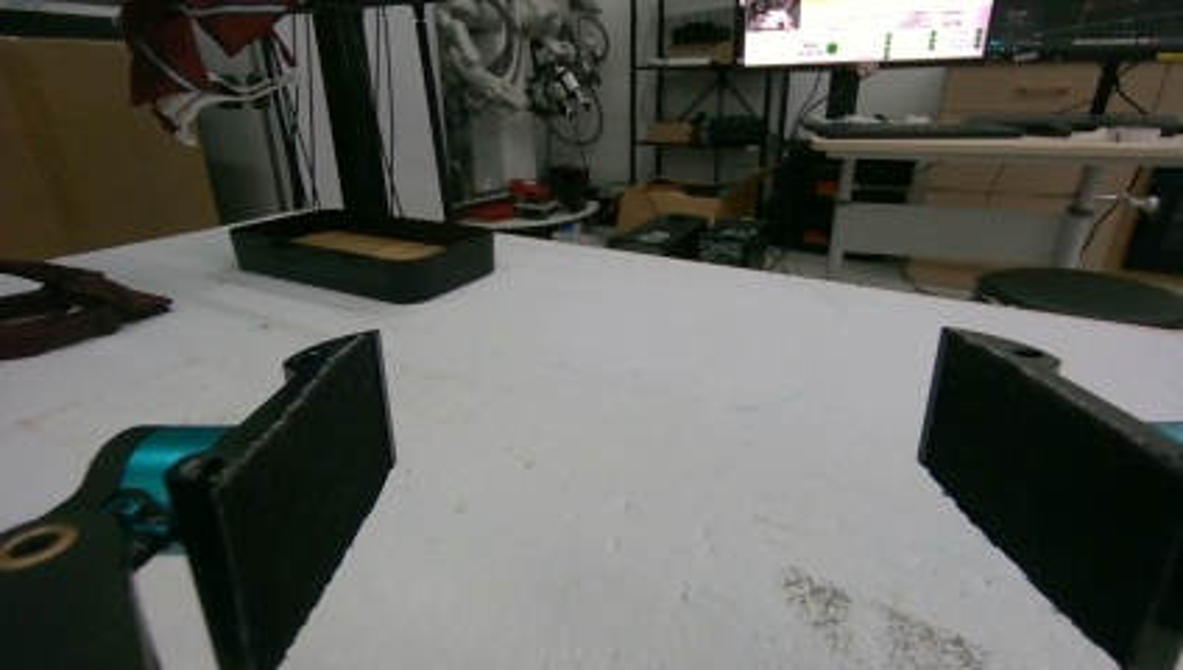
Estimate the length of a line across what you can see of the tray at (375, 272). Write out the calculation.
Real size ≈ 19.9 cm
Edges: (232, 239), (489, 271)
Apparent size = √((489 − 232)² + (271 − 239)²) = 259 px
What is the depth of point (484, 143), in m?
2.84
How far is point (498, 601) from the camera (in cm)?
16.9
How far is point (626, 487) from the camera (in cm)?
21.6
